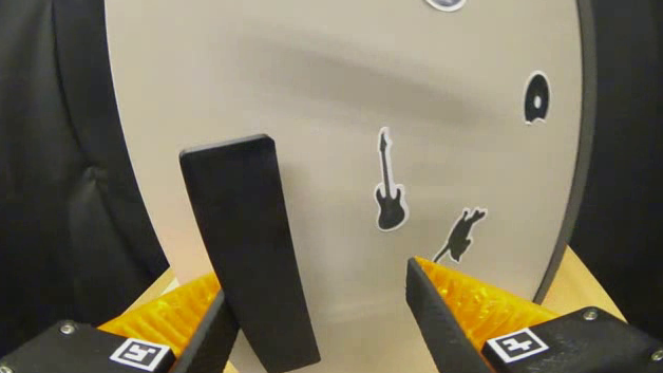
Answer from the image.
1. Can you tell if the surface at (494, 348) is more than 3 cm away from the camera?
yes
2. I need to know which is nearer the camera, the surface at (62, 12) or the surface at (141, 360).
surface at (141, 360)
3. So how far away from us is the surface at (470, 324) in this picture, in centimetres? A rough figure will do. Number only.
10
4. How far is the surface at (64, 51) from where the picture was taken, in centimetres? A rough figure will do. Number only.
72
5. Checking: how far is the surface at (598, 145) from my camera right now, in centimetres? A rough figure will do. Number only.
69
6. Quick check: how far is the surface at (470, 324) from the surface at (64, 51), in centimetres? A rough figure will do. Number only.
113
7. I want to know how far the surface at (535, 322) is from the camera. (in centimetres) A rough figure will do. Number only.
9
